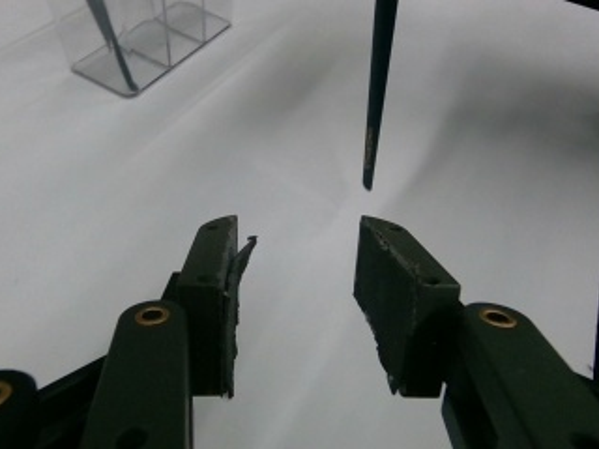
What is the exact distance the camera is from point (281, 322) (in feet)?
0.644

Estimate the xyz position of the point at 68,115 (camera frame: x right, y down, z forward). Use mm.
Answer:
(-150, -71, 250)

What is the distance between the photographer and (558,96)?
34.4 cm

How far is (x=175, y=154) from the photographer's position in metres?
0.245

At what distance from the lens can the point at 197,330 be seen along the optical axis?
74 millimetres

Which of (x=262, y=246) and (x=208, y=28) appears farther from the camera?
(x=208, y=28)

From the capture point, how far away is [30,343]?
0.170m

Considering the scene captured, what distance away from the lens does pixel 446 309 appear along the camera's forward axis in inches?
2.99

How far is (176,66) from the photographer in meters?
0.294

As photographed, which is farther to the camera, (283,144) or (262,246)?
(283,144)

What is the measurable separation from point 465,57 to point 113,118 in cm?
29.0

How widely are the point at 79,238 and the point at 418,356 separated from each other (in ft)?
0.610

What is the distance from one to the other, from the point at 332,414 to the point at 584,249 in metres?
0.184

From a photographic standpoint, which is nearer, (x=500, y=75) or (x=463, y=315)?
(x=463, y=315)

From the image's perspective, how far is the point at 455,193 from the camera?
10.36 inches

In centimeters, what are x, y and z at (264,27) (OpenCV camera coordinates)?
(-3.0, -16.7, 34.2)

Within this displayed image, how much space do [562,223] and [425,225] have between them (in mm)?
89
